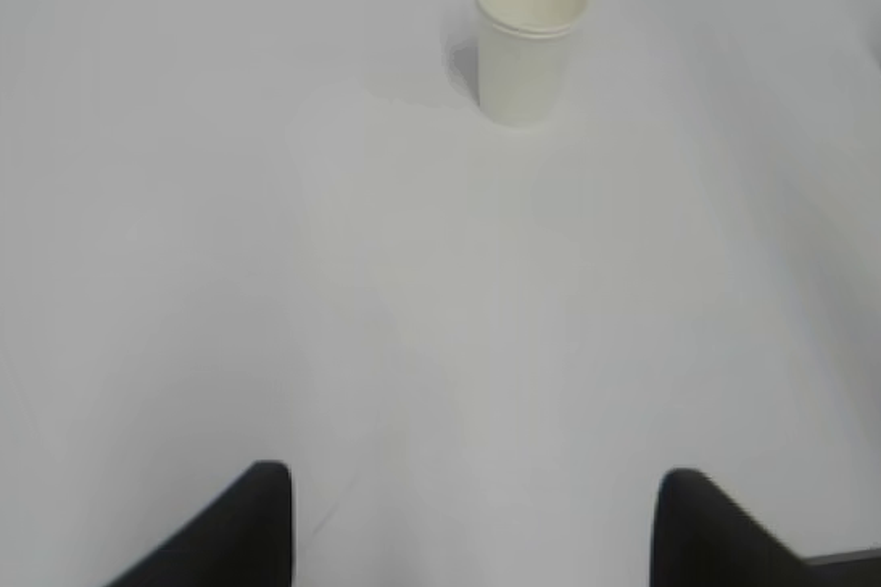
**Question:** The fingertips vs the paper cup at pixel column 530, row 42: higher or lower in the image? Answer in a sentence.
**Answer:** The fingertips are lower in the image.

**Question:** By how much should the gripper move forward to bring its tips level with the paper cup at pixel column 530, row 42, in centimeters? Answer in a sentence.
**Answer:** Depth-wise, along the approach, the paper cup at pixel column 530, row 42 lies in front of the fingers by 39.7 cm.

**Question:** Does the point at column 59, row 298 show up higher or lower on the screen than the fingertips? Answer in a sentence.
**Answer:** The point at column 59, row 298 is higher in the picture.

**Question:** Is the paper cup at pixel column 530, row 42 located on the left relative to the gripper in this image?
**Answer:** No

